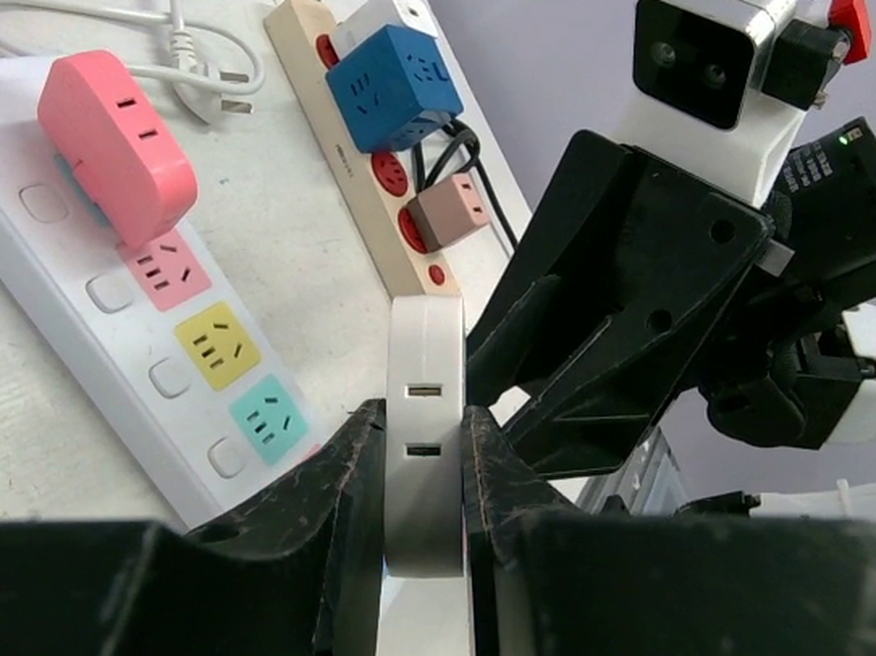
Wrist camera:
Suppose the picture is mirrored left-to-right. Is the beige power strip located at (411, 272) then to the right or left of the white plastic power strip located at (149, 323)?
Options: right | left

left

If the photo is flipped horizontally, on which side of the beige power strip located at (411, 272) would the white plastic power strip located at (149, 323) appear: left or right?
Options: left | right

right

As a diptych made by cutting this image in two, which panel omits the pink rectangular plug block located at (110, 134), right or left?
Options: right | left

right

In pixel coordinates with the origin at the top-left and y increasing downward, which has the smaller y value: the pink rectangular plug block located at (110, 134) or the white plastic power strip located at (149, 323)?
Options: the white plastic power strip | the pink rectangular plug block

the pink rectangular plug block

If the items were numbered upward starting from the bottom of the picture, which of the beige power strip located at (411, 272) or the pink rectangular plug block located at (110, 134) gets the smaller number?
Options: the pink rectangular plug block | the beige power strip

the beige power strip

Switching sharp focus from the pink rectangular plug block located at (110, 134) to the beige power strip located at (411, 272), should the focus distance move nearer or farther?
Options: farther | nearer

farther

